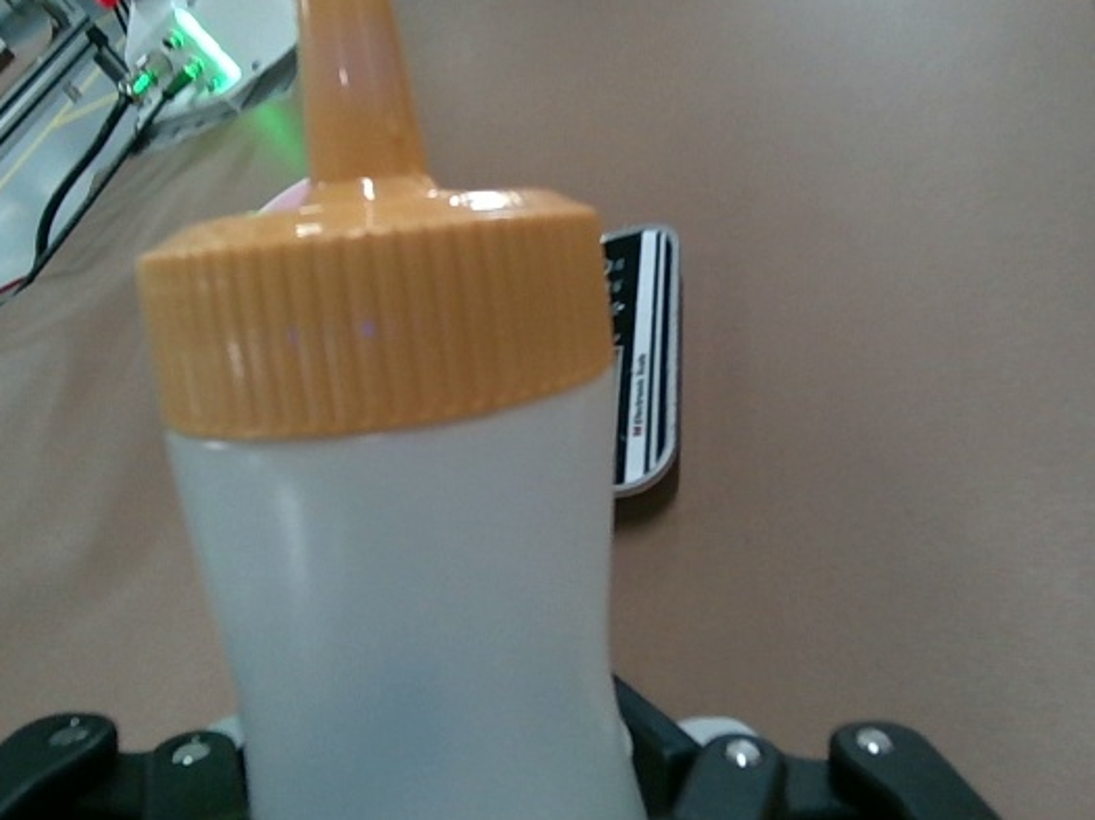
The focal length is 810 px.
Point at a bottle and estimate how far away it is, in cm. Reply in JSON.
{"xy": [394, 562], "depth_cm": 7.9}
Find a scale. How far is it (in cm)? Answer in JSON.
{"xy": [644, 377], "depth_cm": 32.4}
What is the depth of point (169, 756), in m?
0.107
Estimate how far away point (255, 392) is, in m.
0.076
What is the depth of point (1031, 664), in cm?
22.4
